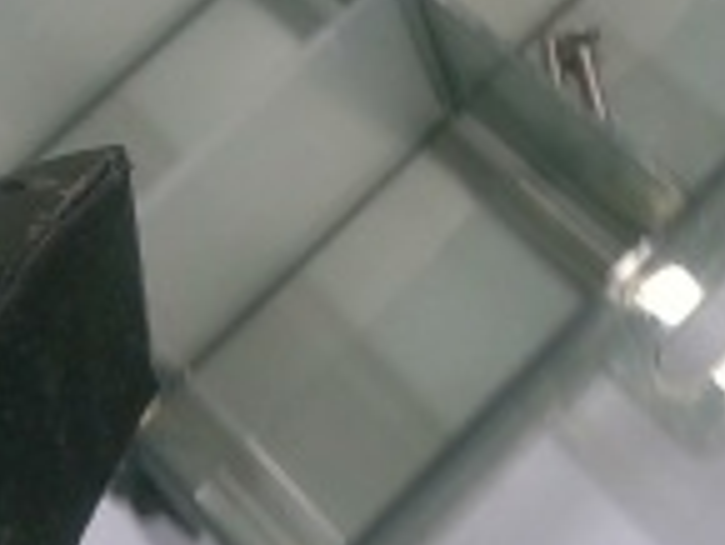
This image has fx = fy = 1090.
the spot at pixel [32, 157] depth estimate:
19.1 centimeters
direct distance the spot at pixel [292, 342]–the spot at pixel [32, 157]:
5.8 centimeters
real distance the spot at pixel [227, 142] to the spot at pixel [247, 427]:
5.0 centimeters
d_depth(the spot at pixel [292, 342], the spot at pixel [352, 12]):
3.3 centimeters
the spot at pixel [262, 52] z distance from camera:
18.7 centimeters
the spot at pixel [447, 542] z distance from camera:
15.7 centimeters
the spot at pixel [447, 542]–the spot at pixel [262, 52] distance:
8.7 centimeters
